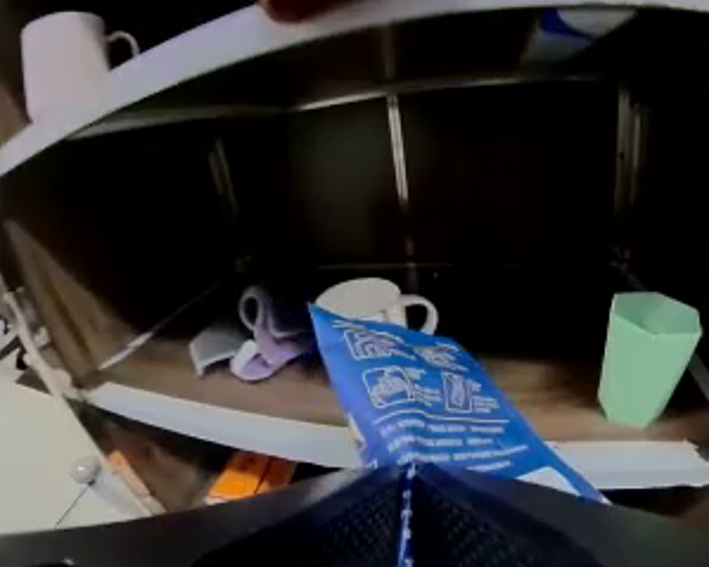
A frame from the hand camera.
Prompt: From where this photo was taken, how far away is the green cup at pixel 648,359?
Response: about 194 mm

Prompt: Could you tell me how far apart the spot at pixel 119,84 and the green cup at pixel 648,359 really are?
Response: about 418 mm

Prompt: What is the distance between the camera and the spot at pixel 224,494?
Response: about 502 mm

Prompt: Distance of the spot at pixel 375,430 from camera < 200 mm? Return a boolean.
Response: true

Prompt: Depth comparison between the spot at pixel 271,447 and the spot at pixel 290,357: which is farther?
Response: the spot at pixel 290,357

